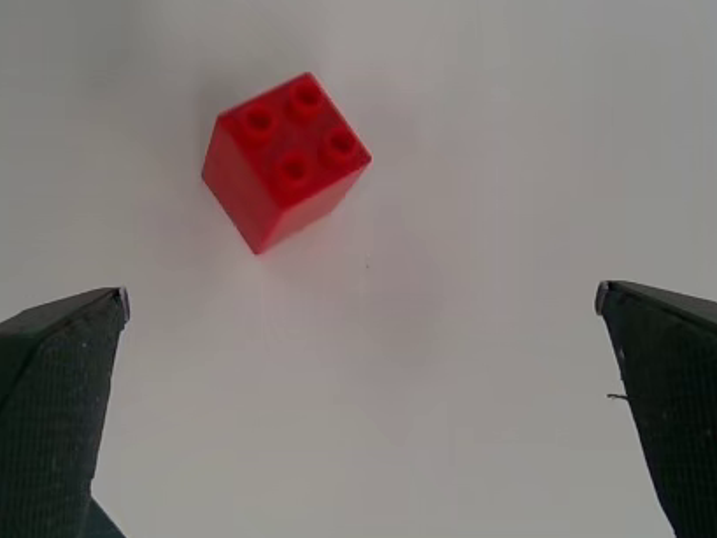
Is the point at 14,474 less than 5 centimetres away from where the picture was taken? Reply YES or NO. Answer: NO
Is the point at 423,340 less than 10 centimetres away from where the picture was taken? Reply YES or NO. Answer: NO
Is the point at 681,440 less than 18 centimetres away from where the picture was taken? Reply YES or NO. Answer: YES
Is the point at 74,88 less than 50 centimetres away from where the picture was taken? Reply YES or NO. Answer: YES
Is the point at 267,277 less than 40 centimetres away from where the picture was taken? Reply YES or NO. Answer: YES
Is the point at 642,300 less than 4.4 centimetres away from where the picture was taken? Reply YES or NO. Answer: NO
